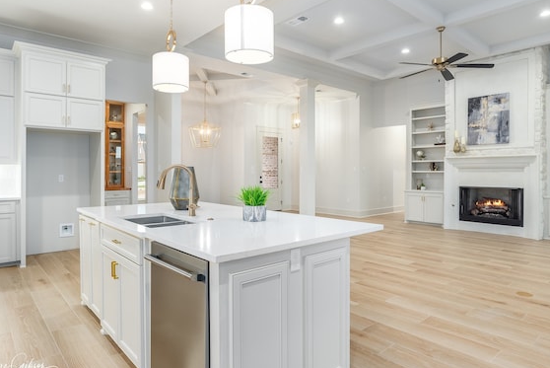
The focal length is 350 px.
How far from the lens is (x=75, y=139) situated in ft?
16.6

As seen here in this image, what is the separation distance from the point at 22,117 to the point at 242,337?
4.15 m

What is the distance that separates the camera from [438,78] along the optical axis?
7519 millimetres

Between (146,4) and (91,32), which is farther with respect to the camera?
(91,32)

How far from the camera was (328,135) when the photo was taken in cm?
913

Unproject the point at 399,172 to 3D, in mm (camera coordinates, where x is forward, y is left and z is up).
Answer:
(9997, -3512, 335)

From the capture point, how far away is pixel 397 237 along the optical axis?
618cm

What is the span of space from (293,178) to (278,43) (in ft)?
16.0

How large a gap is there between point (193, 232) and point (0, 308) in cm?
235

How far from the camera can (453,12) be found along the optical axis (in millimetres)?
4993

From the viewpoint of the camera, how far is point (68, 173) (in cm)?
503

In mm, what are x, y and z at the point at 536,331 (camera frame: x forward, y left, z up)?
(2573, -1888, -1059)

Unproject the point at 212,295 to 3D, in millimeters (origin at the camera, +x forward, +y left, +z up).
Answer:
(1455, 256, -455)

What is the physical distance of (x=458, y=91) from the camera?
687cm

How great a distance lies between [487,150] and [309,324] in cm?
622

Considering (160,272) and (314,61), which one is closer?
(160,272)

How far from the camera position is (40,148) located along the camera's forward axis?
15.7 ft

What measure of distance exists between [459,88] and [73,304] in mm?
7147

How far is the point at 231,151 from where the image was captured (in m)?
9.28

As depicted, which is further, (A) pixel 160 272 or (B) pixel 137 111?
(B) pixel 137 111

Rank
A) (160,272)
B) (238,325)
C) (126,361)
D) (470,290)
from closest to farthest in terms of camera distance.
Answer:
(238,325) → (160,272) → (126,361) → (470,290)

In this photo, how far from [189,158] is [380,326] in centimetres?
738

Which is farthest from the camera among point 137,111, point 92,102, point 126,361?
point 137,111
